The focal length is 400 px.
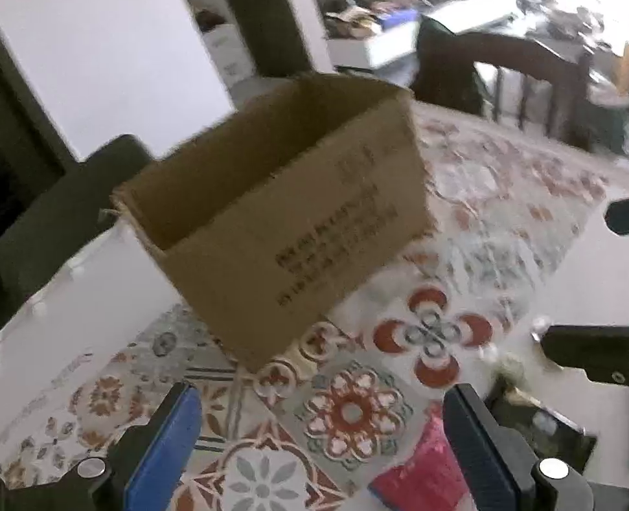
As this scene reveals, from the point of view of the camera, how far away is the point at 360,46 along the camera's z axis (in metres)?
2.153

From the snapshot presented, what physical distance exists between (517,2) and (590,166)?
3.701m

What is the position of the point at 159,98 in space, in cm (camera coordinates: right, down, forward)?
(-54.8, -56.7, 126.7)

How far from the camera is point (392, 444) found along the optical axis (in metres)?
0.254

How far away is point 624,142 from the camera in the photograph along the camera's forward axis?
1391 millimetres

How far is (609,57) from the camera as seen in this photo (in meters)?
1.289

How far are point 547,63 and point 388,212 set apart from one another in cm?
46.1

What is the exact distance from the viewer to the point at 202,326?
1.289ft

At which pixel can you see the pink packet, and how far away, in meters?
[421, 489], 0.210 meters

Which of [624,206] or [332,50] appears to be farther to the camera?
[332,50]

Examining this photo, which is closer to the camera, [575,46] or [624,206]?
[624,206]

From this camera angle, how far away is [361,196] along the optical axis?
0.309m

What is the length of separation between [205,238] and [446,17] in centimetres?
293.4

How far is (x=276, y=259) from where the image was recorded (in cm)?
28.5

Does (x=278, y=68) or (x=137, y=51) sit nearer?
(x=137, y=51)

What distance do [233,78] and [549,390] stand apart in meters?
3.703

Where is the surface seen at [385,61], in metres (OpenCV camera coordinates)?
(0.430, -1.212, 2.249)

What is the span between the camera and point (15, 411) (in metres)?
0.391
